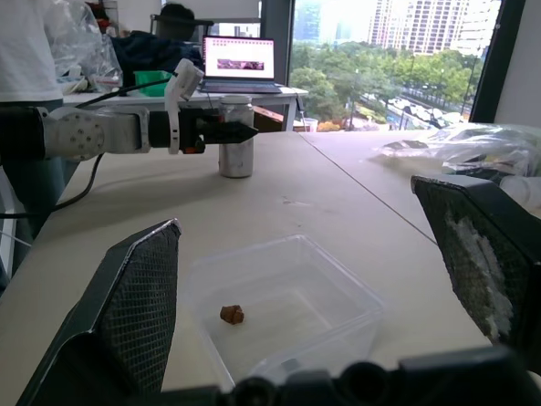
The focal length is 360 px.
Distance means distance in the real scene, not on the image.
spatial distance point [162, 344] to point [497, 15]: 106.0 cm.
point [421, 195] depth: 10.1 cm.
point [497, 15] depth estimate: 84.4 cm.
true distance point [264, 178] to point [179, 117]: 16.8 cm.
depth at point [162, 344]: 7.9 cm.
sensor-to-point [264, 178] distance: 57.1 cm.
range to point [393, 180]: 59.0 cm.
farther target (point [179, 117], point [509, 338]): Point [179, 117].
